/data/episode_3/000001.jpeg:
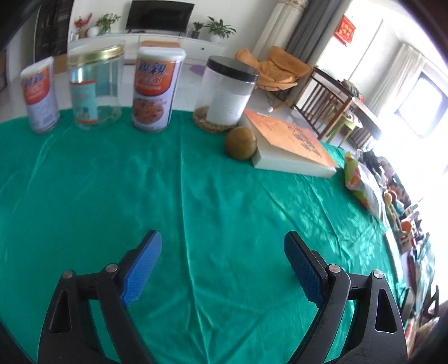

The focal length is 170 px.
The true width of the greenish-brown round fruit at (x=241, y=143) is 1.8 inches.
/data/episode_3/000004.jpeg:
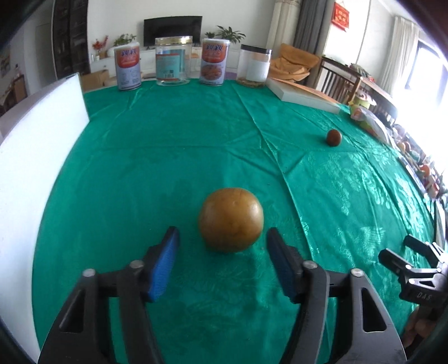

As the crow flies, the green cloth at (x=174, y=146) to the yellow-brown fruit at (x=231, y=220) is 5.5 inches.
